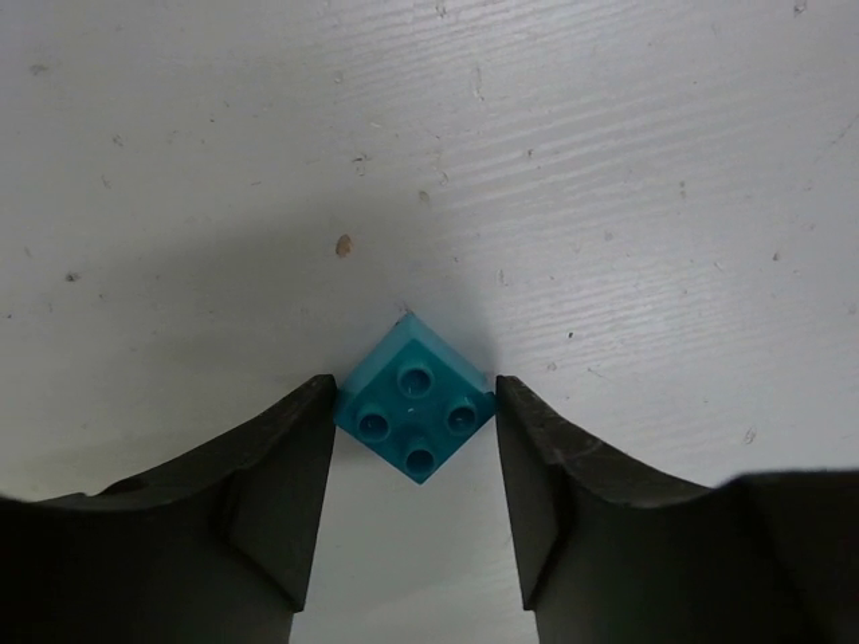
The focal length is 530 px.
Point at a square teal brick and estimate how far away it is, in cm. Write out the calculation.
Position in the image: (411, 411)
Opposite edges: (364, 359), (462, 445)
Apparent span = √((462 − 364)² + (445 − 359)²) = 130 px
Actual span ≈ 3.5 cm
Depth = focal length × actual span ÷ apparent span = 530 × 3.5 ÷ 130 = 14.3 cm
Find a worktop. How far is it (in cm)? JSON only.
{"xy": [603, 201], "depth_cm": 14.0}
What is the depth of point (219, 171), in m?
0.129
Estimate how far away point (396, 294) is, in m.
0.144
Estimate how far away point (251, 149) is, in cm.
12.8
